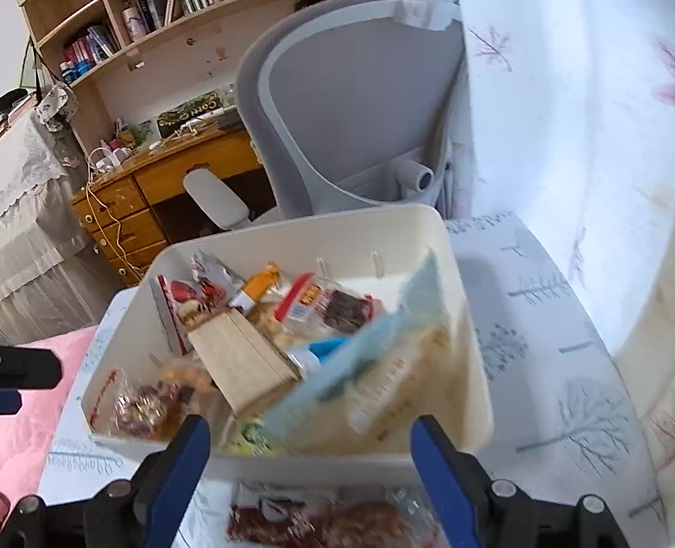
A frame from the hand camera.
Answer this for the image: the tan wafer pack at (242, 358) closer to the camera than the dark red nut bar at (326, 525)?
No
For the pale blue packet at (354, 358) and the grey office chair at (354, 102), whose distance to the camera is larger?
The grey office chair
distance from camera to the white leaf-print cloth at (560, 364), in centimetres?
25.9 centimetres
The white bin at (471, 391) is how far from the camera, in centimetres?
19.2 centimetres
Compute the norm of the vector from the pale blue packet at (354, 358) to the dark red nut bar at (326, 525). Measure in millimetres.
124 millimetres
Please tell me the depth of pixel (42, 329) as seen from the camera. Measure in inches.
49.6 inches
